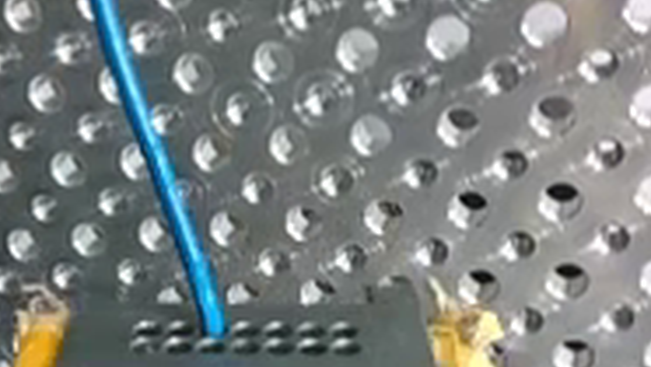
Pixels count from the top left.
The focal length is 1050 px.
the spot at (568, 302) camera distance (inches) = 10
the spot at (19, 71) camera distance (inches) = 10
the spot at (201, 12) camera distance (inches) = 10
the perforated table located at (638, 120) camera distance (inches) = 9
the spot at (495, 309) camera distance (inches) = 10
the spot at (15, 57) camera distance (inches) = 10
